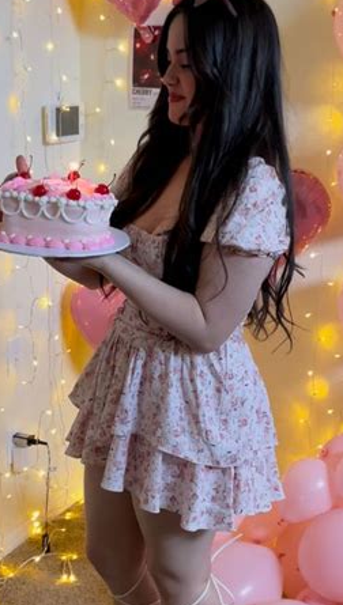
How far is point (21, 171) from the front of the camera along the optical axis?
152 cm

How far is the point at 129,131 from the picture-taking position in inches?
104

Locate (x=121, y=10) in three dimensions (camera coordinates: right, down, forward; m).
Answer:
(-0.12, -0.72, 2.38)

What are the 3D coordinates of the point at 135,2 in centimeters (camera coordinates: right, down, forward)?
(-9, -72, 233)

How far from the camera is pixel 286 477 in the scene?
2.18 meters

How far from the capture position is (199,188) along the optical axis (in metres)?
1.47

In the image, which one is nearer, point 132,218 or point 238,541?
point 132,218

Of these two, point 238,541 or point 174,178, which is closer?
point 174,178

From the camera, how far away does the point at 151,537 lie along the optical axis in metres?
1.61

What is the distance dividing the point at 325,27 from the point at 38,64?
0.72 m

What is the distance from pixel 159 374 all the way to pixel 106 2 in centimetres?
140

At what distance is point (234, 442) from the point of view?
1.55 metres

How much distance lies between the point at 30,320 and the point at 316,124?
2.95 feet

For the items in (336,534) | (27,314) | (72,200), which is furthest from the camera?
(27,314)

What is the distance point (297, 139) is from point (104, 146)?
57 cm

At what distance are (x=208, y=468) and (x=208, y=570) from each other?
9.8 inches

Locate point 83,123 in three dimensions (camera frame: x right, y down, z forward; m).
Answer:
(-0.24, -0.50, 2.68)

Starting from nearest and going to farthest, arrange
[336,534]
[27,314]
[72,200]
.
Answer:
[72,200], [336,534], [27,314]

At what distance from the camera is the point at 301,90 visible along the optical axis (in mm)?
2407

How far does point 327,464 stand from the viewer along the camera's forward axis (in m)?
2.22

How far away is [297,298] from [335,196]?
0.94 feet

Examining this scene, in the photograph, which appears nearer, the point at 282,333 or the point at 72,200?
the point at 72,200

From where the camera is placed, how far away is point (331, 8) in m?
2.35
